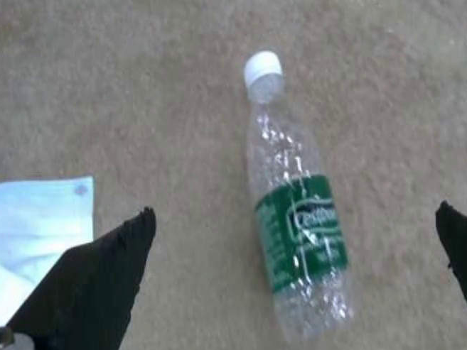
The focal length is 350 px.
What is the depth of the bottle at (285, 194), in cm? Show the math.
Real size ≈ 5.8 cm
Edge pixels: (253, 201), (329, 186)
Size in the image = √((329 - 253)² + (201 - 186)²) = 77 px
Depth = focal length × real size / size in the image = 350 × 5.8 / 77 = 26.4 cm
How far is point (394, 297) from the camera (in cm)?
29.4
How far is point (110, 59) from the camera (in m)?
0.305
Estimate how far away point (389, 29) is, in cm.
35.9
